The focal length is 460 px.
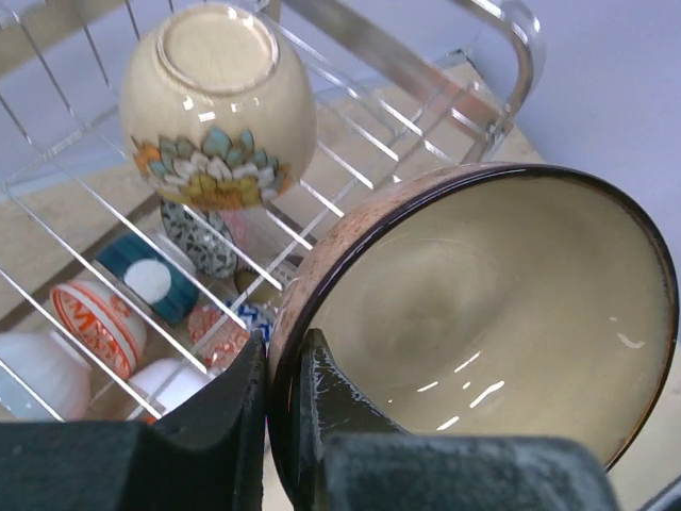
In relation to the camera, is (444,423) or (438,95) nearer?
(444,423)

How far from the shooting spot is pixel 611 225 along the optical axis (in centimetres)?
13.8

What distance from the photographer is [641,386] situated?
0.16 m

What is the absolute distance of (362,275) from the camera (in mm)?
168

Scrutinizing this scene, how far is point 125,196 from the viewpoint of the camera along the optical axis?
0.60 metres

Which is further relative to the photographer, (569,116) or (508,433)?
(569,116)

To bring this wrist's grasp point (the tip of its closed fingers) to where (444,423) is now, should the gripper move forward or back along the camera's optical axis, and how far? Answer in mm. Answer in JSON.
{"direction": "forward", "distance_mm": 34}

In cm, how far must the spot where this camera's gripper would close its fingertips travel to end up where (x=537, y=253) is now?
8.9

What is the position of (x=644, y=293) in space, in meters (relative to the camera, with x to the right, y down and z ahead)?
(0.095, 0.012, 0.148)

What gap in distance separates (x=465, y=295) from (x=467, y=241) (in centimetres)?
2.4

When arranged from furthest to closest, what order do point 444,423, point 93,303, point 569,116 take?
1. point 569,116
2. point 93,303
3. point 444,423

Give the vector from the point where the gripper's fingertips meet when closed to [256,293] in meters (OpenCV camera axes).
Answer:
(-0.073, 0.014, 0.333)

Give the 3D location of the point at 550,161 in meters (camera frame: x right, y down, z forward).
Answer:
(0.361, -0.163, 0.808)

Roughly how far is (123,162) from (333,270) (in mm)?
606

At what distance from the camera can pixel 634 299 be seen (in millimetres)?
151

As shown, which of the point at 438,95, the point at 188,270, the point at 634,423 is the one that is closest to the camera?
the point at 634,423

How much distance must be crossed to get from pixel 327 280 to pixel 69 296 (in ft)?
1.29

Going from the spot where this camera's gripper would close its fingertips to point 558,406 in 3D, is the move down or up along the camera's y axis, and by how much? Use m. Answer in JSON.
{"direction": "down", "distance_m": 0.029}

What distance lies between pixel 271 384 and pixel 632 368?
12.9 cm

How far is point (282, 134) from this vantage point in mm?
229

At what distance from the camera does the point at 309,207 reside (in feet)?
2.14

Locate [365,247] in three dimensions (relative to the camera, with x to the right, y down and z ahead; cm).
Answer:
(0.6, -0.2, 10.8)

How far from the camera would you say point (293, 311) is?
0.11 metres

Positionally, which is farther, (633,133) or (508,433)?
(633,133)

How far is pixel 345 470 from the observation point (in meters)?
0.03

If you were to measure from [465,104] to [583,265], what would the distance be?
185mm

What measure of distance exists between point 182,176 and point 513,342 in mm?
170
